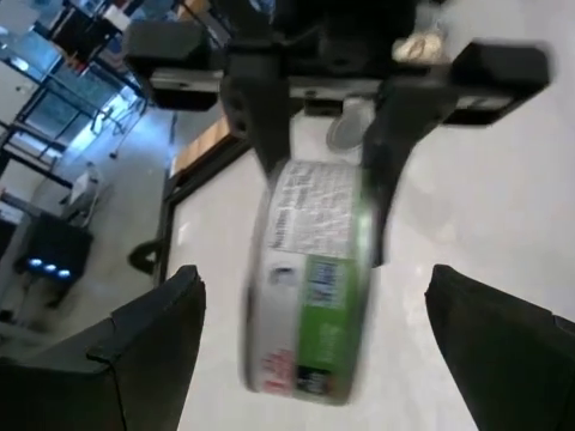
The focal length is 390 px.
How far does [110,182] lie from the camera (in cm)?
393.7

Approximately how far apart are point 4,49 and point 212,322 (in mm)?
4957

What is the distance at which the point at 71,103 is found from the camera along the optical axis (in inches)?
176.33

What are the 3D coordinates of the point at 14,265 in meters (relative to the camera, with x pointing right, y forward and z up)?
(-2.208, 3.055, -0.402)

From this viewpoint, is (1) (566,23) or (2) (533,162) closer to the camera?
(2) (533,162)

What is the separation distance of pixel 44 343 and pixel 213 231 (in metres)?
3.200

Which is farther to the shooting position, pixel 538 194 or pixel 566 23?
pixel 566 23

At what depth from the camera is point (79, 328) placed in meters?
2.794

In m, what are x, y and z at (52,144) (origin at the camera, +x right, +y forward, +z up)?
(-2.833, 4.570, 0.857)

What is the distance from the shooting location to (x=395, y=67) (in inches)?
7.02

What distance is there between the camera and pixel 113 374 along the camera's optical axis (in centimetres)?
5.7

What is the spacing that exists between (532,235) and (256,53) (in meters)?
0.303

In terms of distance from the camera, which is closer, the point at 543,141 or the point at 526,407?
the point at 526,407

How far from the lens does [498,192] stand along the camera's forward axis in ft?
1.262

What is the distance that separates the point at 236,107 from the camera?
0.178 m

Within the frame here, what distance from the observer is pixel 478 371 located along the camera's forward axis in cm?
8.3

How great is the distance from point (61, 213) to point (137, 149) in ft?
3.593
